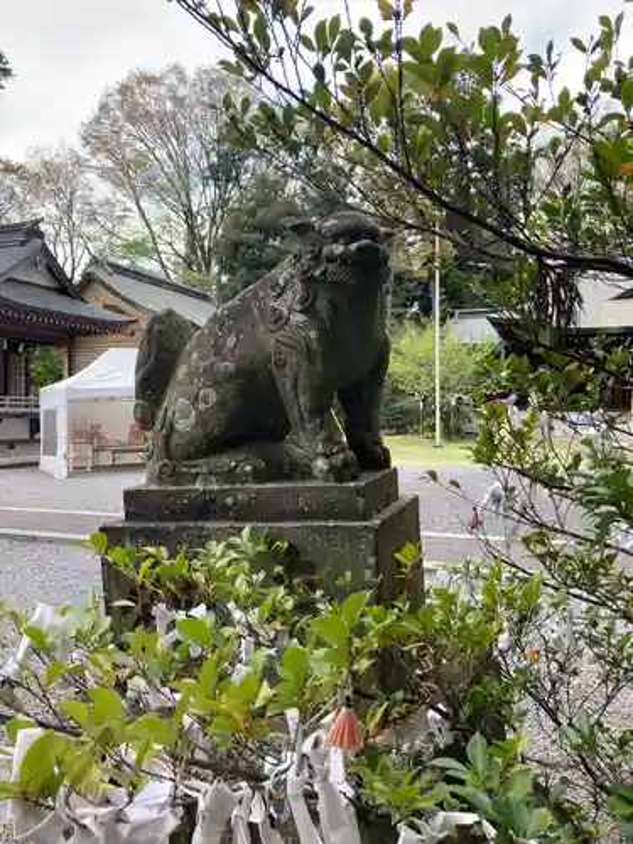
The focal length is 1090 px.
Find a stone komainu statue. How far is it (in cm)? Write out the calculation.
Pixel: (277, 370)
Endpoints: (156, 481), (389, 262)
Size in pixels = √((389 − 156)² + (481 − 262)²) = 320 px
Real size ≈ 121.6 cm
Distance from the camera = focal length × real size ÷ size in pixels = 1090 × 121.6 ÷ 320 = 414.2 cm
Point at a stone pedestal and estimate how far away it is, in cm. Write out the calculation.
Pixel: (284, 517)
Endpoints: (108, 524), (419, 534)
Size in pixels = √((419 − 108)² + (534 − 524)²) = 311 px
Real size ≈ 115.5 cm
Distance from the camera = focal length × real size ÷ size in pixels = 1090 × 115.5 ÷ 311 = 404.8 cm
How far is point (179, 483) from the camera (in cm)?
416.4
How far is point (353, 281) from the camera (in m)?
4.010
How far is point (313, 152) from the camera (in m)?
3.604
